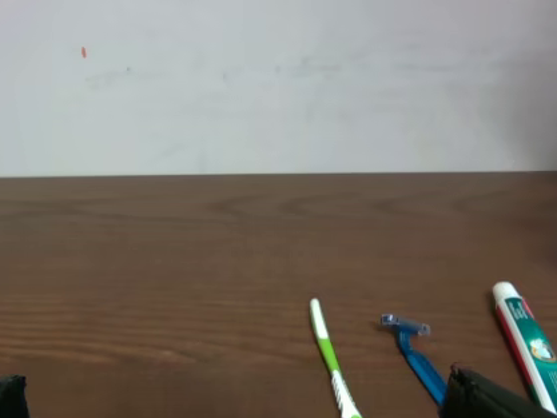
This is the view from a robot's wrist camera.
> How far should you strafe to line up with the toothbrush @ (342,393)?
I'd say 7.7 cm right.
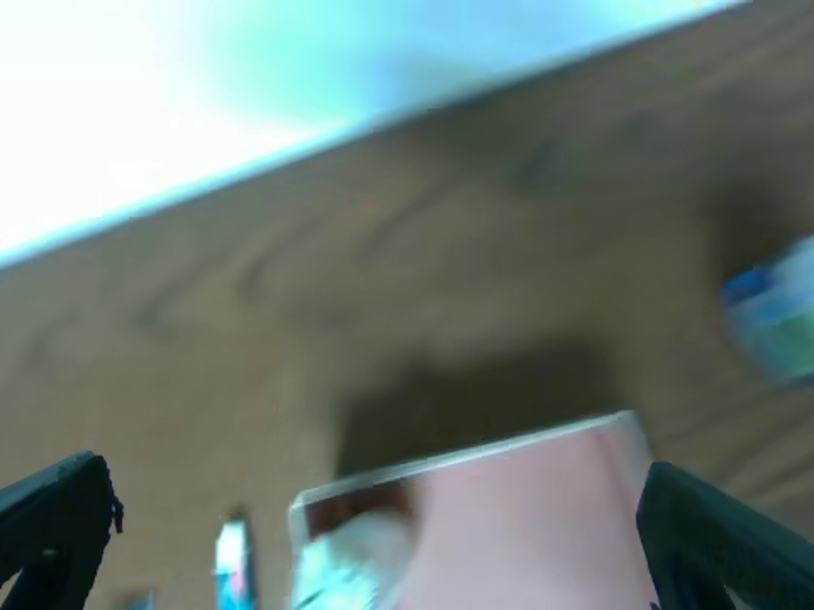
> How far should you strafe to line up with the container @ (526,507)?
I'd say 10.8 cm right.
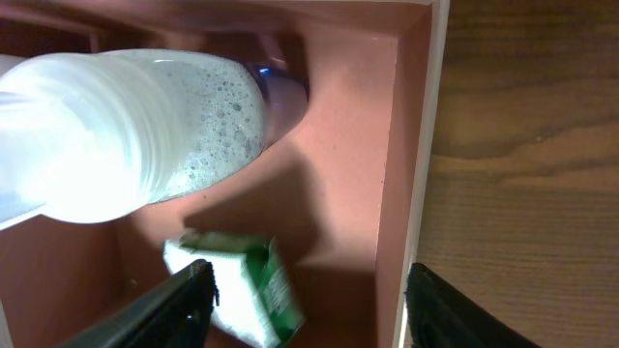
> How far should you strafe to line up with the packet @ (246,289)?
I'd say 3.5 cm left.
